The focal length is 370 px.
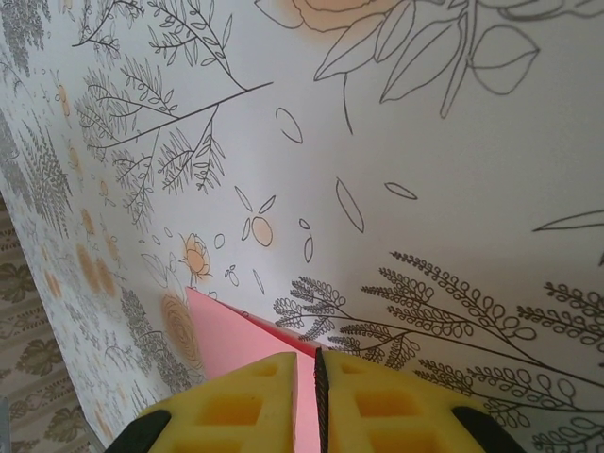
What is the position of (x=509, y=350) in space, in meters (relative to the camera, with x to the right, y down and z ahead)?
(0.038, 0.023, 0.067)

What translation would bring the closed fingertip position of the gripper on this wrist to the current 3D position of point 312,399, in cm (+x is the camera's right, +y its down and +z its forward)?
(0.1, 1.9, 2.3)

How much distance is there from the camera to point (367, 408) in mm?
71

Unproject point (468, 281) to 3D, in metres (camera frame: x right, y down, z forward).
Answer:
(0.031, 0.010, 0.069)

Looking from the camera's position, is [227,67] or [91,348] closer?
[227,67]

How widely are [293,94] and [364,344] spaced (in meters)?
0.063

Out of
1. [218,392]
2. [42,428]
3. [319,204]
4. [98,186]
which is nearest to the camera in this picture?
[218,392]

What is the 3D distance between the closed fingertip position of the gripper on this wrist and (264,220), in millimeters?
42

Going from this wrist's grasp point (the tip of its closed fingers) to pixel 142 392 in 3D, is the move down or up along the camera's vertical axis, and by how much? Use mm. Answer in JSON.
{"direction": "down", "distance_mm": 90}

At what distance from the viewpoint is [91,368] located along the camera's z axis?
41.4 cm

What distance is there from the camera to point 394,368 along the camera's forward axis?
0.088 meters

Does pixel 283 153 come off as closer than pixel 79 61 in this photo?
Yes

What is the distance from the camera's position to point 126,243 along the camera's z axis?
19.8 cm

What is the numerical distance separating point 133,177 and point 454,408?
15.5cm

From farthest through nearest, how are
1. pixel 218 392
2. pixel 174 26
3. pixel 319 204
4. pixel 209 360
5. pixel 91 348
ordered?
1. pixel 91 348
2. pixel 209 360
3. pixel 174 26
4. pixel 319 204
5. pixel 218 392

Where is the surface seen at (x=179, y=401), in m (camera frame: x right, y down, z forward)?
(-0.022, 0.031, 0.066)

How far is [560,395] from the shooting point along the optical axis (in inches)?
2.48

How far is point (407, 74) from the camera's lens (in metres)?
0.065

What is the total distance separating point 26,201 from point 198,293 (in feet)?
1.142

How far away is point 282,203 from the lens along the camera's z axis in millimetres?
99

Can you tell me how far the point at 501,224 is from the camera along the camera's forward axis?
6.2 centimetres

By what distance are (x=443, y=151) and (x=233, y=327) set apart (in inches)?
4.10

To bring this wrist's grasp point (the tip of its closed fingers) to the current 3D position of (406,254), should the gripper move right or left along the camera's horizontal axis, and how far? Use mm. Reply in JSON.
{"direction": "right", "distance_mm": 20}

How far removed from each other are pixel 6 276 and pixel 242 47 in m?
0.705

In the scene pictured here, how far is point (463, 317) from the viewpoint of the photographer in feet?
0.235

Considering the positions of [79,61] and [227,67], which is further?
[79,61]
